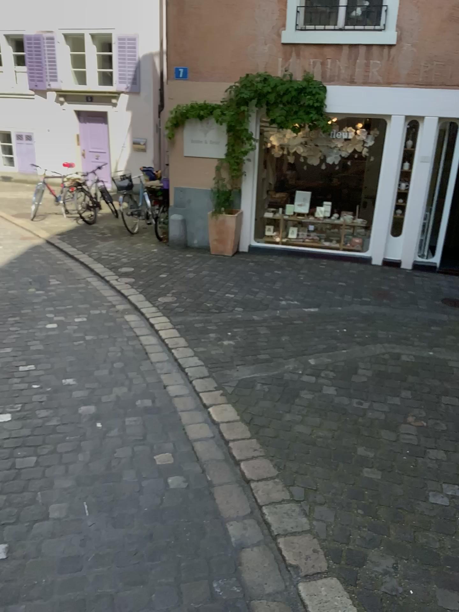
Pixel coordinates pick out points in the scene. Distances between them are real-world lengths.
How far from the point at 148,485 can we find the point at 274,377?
1.35 metres

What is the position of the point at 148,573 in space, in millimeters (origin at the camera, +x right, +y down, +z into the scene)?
(-291, 952, 1806)

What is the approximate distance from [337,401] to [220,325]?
1.64m

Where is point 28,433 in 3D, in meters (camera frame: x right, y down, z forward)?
(-1.07, 0.68, 2.71)

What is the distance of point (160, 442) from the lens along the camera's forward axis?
267cm

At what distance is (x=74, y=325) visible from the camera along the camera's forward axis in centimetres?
450

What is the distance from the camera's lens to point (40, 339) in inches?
163

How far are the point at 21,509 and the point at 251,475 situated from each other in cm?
99

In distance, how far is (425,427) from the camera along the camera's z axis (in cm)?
286

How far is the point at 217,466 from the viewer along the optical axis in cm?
250

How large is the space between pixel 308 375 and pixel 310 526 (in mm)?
1519

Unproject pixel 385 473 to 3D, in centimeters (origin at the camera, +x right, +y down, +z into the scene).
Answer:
(73, 80, 242)

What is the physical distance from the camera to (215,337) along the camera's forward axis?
4230 millimetres

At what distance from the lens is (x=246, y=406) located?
3.04 m

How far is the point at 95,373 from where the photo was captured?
3529mm

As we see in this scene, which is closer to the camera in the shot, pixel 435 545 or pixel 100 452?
pixel 435 545

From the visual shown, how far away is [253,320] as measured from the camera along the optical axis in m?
4.70

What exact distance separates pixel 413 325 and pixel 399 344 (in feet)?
2.25

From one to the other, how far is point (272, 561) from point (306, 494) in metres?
0.40

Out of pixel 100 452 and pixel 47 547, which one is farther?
pixel 100 452
